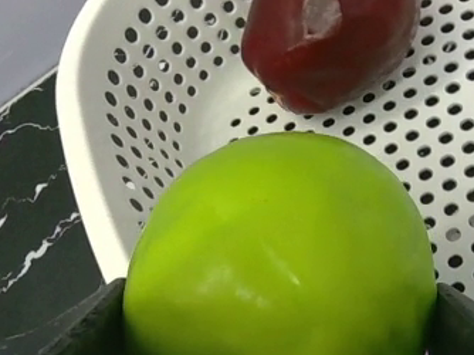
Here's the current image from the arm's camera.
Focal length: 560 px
For the red fruit near (332,20) to reach the green apple, which vertical direction in the image does it need to move?
Answer: down
To reach the red fruit near (332,20), which is stationary, would the green apple move closer to the camera or farther from the camera?
Answer: farther
Hey, can you tell whether the red fruit near (332,20) is left or right of the gripper in this picture?
Answer: right
